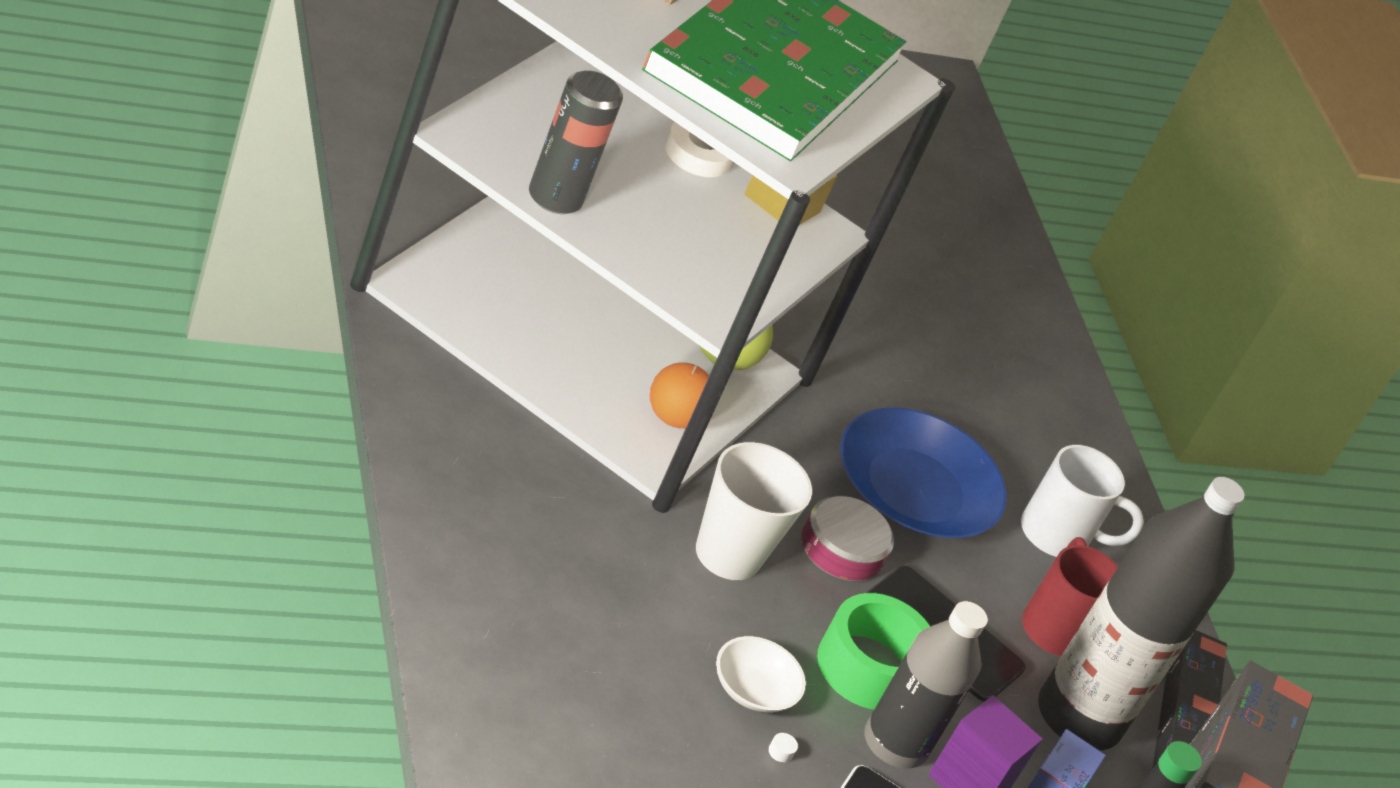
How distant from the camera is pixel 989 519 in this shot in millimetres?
2553

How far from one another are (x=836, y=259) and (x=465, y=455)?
0.401 m

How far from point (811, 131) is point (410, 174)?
59.5 cm

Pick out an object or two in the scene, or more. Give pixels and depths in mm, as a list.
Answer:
- bottle [1143, 618]: 2284 mm
- cap [783, 747]: 2259 mm

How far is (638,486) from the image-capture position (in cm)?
245.2

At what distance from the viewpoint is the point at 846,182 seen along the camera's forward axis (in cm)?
292.4

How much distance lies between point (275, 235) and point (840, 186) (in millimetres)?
733

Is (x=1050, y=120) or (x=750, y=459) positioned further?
(x=1050, y=120)

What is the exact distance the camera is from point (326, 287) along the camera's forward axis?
3259mm

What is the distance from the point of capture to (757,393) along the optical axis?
2.596m

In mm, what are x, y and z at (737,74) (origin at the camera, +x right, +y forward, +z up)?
(33, 2256, 279)

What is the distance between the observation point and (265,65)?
2.993m

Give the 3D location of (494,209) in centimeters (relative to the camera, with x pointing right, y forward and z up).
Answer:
(-21.3, 267.2, 19.1)

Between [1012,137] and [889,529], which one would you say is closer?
[889,529]

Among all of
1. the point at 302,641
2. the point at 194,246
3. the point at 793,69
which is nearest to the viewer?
the point at 793,69

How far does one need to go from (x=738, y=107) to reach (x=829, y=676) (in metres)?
0.525

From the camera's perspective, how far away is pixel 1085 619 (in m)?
2.362

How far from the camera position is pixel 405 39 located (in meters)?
2.849
